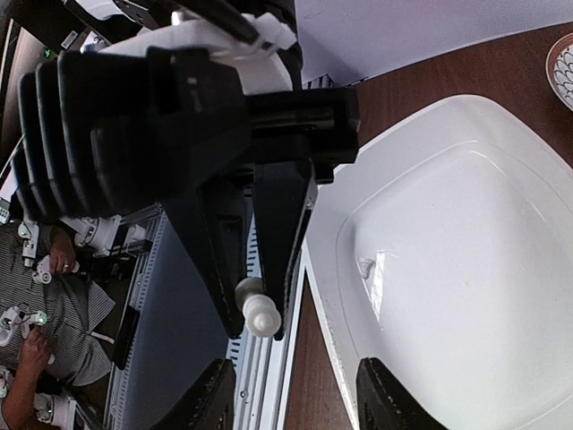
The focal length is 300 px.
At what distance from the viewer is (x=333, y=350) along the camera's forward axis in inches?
10.21

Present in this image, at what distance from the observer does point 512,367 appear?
211mm

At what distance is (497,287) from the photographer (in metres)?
0.257

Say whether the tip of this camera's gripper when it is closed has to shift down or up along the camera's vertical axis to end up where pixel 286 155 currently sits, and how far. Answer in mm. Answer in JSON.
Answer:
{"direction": "up", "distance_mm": 74}

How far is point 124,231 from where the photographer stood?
0.883m

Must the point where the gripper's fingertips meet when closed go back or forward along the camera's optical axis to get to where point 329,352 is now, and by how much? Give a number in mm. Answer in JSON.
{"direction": "forward", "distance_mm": 168}

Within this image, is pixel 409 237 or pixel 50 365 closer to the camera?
pixel 409 237

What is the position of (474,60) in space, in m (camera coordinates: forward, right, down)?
(0.391, 0.299, -0.249)

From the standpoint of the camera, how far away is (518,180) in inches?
10.94

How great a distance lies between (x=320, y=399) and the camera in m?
0.320

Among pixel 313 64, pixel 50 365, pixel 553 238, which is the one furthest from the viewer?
pixel 50 365

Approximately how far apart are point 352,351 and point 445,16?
0.541 m

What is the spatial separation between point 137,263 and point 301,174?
81.1 cm

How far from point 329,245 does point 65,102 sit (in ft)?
1.172

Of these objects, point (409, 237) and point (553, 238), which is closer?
point (553, 238)

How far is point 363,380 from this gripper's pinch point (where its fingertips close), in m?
0.023

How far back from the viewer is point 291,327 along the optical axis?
1.294 ft

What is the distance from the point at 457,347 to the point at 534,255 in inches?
4.91

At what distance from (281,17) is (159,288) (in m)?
0.651

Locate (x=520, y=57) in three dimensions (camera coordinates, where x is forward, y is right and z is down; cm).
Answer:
(33.6, 35.7, -24.1)

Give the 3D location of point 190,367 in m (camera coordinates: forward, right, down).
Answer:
(0.470, -0.178, 0.273)

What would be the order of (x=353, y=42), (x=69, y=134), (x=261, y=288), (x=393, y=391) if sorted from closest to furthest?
(x=69, y=134) → (x=393, y=391) → (x=261, y=288) → (x=353, y=42)

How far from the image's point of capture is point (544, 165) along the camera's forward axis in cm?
21.9

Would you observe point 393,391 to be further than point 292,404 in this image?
No

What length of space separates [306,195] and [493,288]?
0.878 feet

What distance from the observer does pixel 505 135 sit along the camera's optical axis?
10.51 inches

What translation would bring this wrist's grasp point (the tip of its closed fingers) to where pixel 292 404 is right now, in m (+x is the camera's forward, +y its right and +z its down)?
(0.245, 0.000, 0.191)
